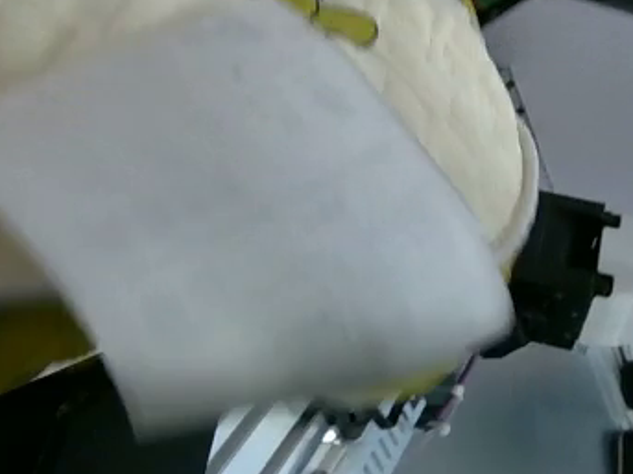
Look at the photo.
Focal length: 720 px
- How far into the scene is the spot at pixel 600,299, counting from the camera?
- It's roughly 14.5 inches from the lens.
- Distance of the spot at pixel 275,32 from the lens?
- Around 3.6 inches.
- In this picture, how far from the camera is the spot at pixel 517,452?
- 24.7 inches from the camera.
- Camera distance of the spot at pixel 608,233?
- Its depth is about 15.3 inches.
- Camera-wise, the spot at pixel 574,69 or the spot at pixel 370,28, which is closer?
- the spot at pixel 370,28
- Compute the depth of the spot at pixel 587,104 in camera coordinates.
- Depth: 26.5 inches.
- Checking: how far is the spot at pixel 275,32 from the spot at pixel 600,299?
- ~12.7 inches
